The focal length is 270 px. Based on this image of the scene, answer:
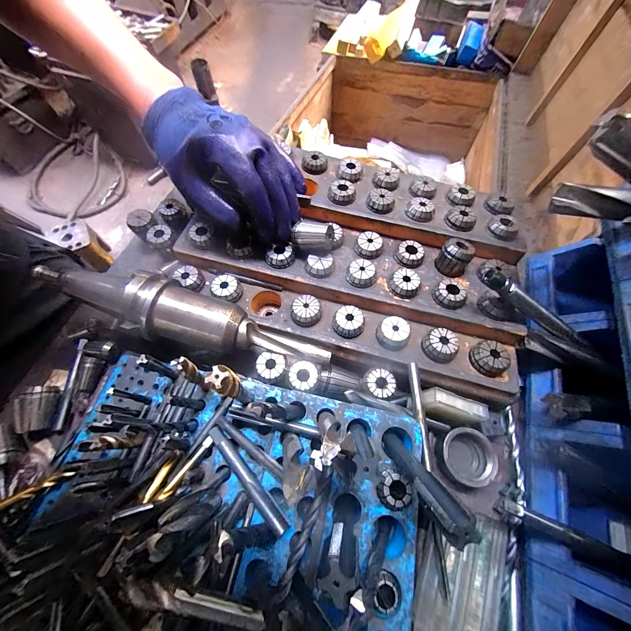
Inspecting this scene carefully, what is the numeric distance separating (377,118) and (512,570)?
49.28 inches

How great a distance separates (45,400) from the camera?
0.26 meters

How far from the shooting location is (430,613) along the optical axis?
20.0 cm

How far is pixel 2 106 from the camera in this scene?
1254 mm

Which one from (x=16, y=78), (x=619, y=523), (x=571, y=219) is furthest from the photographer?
(x=16, y=78)

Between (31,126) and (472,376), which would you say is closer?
(472,376)

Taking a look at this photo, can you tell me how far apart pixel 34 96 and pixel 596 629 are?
94.80 inches

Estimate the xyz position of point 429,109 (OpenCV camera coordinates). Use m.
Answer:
(0.397, -0.720, 0.942)

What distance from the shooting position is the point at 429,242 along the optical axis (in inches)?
12.07

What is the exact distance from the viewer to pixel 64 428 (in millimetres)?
262

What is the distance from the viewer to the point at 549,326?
0.25m

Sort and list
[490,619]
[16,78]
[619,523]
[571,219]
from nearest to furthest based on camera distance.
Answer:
[490,619], [619,523], [571,219], [16,78]

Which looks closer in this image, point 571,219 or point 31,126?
point 571,219

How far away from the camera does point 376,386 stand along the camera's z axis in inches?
10.03

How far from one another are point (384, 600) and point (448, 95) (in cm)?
122.0

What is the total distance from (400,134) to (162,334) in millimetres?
1169

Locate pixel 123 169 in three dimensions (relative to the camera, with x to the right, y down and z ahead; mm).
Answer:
(-1014, -769, 1425)

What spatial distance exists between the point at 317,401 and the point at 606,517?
278 mm

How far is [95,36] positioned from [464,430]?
494mm

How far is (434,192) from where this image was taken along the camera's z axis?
1.054 ft

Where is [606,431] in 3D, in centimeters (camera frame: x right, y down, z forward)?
(23.5, 9.4, 21.8)

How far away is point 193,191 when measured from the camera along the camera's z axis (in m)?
0.26

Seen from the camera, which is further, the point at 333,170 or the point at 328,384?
the point at 333,170
